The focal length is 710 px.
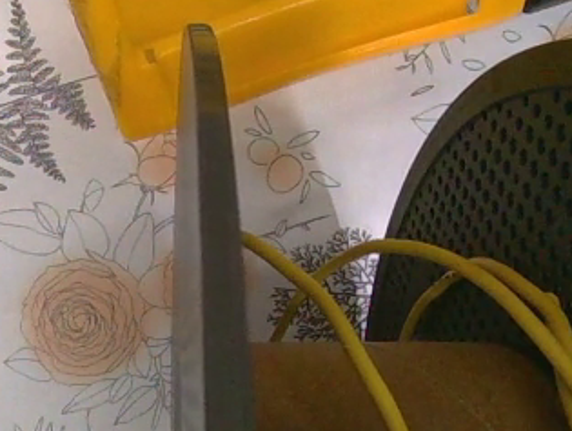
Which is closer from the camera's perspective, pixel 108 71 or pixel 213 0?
pixel 108 71

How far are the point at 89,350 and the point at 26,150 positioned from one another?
6.7 cm

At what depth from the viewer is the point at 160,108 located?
0.623ft

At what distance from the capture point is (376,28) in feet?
0.67

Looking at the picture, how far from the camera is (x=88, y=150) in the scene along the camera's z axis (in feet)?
0.73

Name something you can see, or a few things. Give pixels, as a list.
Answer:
- yellow wire (336, 320)
- brown cardboard core (427, 410)

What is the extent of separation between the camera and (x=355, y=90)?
23.7 centimetres

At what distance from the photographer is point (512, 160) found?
0.14 m

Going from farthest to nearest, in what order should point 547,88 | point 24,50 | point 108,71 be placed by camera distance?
point 24,50 → point 108,71 → point 547,88

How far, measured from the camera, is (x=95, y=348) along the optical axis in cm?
22.3

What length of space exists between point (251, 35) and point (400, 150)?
7.3 cm

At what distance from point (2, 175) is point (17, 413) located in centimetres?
7.7

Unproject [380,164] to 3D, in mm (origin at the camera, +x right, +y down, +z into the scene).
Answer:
(30, -16, 239)

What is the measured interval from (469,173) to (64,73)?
0.430ft

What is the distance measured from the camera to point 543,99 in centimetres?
13.1

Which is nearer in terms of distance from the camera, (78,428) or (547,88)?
(547,88)

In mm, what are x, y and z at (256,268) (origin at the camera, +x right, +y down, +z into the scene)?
(-10, 17, 232)

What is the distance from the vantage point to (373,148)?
0.781ft
